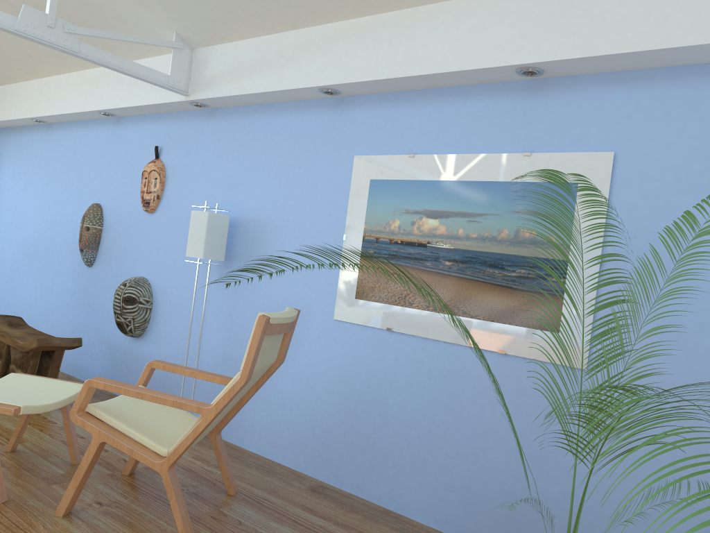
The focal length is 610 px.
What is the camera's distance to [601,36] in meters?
2.50

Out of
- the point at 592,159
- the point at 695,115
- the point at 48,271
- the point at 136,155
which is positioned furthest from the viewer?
the point at 48,271

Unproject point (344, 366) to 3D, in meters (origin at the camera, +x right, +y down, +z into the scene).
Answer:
(-0.06, 0.56, 3.43)

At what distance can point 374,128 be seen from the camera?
135 inches

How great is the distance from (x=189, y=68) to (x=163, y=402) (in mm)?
2511

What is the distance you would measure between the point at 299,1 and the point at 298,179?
100cm

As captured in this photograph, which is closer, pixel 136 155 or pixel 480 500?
pixel 480 500

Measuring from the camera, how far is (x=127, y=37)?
149 inches

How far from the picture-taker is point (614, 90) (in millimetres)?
2649

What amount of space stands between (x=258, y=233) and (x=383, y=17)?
1.52 meters

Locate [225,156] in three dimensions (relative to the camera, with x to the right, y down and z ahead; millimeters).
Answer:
(-884, -751, 4202)

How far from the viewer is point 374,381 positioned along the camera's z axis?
3.30 meters

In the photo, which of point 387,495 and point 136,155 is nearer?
point 387,495

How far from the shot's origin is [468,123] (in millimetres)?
3073

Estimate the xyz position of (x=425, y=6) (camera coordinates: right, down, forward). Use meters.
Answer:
(0.35, -1.29, 3.05)

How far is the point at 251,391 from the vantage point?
3.10 metres

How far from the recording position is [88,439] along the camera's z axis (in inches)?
144

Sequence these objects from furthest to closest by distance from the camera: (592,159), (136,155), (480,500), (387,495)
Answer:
(136,155) → (387,495) → (480,500) → (592,159)

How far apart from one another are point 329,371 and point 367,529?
90 centimetres

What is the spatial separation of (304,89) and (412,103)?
668 millimetres

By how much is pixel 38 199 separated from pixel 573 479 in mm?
5655

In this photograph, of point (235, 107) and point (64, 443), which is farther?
point (235, 107)

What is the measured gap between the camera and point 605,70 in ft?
8.71
